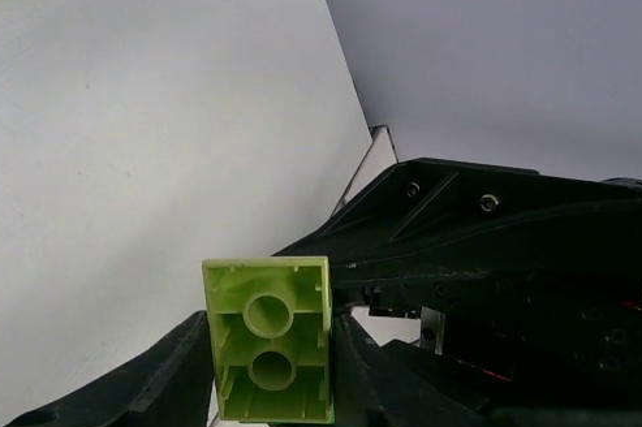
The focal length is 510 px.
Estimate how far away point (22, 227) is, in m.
0.316
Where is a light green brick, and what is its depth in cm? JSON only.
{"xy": [270, 303], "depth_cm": 14.1}
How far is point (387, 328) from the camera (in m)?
0.720
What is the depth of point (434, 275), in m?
0.149
